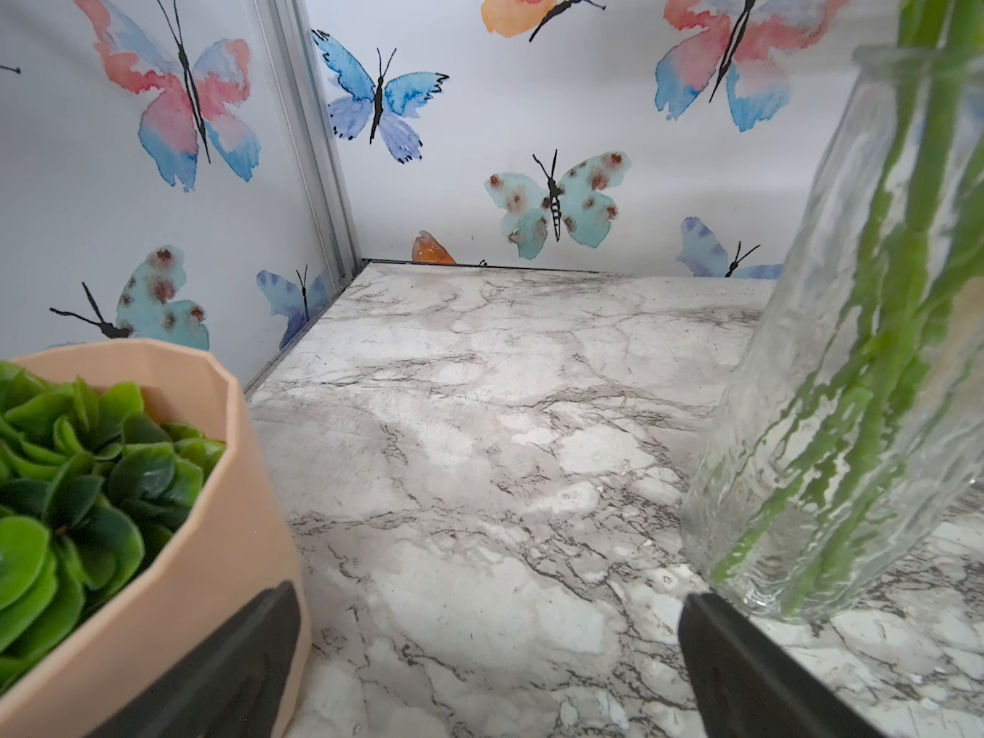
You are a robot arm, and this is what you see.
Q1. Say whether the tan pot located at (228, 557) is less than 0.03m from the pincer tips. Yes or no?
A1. No

